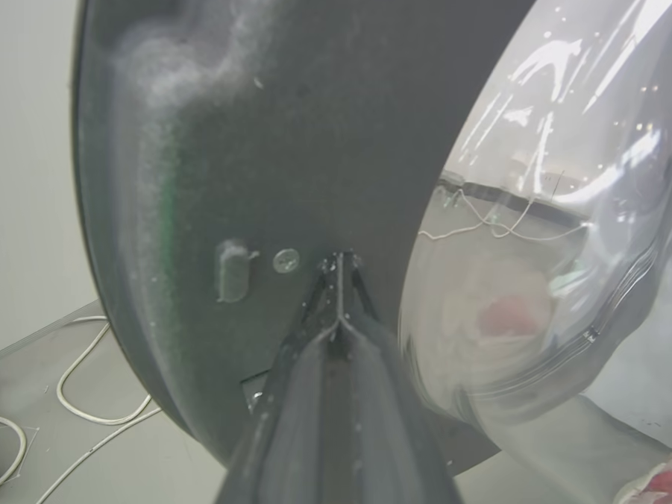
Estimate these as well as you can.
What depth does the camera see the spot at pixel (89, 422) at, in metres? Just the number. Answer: 0.658
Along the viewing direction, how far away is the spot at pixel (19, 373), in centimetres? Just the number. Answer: 76.9
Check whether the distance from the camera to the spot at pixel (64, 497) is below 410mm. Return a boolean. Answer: False
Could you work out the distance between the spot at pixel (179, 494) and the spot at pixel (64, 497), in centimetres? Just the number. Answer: 18.2
